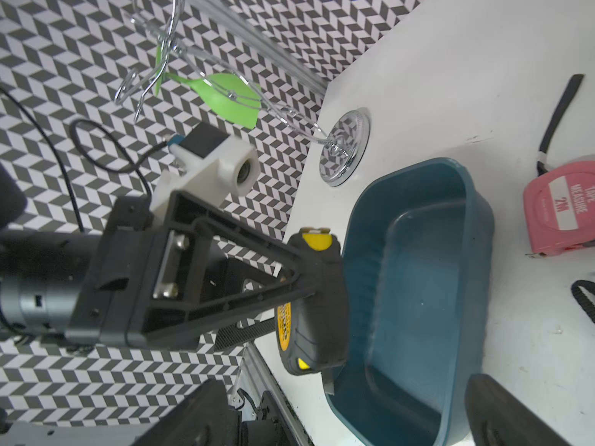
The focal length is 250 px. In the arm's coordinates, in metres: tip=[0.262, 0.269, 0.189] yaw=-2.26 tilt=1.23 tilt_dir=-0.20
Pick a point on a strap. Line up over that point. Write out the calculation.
Strap: at (571, 89)
Where the gripper would land: (523, 392)
Gap right in the picture ≈ 0.105 m
Gap up in the picture ≈ 0.207 m
Picture right, in the arm's axes = (cos(yaw), sin(yaw)) = (cos(-2.26), sin(-2.26)) = (-0.636, -0.772)
Picture up, in the arm's axes = (-sin(yaw), cos(yaw)) = (0.772, -0.636)
Move = gap right * picture right + gap up * picture up = 0.105 * (-0.636, -0.772) + 0.207 * (0.772, -0.636) = (0.093, -0.213) m
New position = tip + move = (0.262, 0.269) + (0.093, -0.213) = (0.355, 0.056) m
Distance to move = sqrt(0.093^2 + (-0.213)^2) = 0.232 m
Lined up already (within 0.02 m)? 0.232 >= 0.02, so no
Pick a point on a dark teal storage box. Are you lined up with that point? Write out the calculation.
Dark teal storage box: at (421, 223)
Where the gripper would land: (523, 392)
Gap right in the picture ≈ -0.049 m
Gap up in the picture ≈ 0.160 m
Picture right, in the arm's axes = (cos(yaw), sin(yaw)) = (cos(-2.26), sin(-2.26)) = (-0.636, -0.772)
Picture up, in the arm's axes = (-sin(yaw), cos(yaw)) = (0.772, -0.636)
Move = gap right * picture right + gap up * picture up = -0.049 * (-0.636, -0.772) + 0.160 * (0.772, -0.636) = (0.155, -0.064) m
New position = tip + move = (0.262, 0.269) + (0.155, -0.064) = (0.417, 0.205) m
Distance to move = sqrt(0.155^2 + (-0.064)^2) = 0.168 m
Lined up (within 0.02 m)? 0.168 >= 0.02, so no
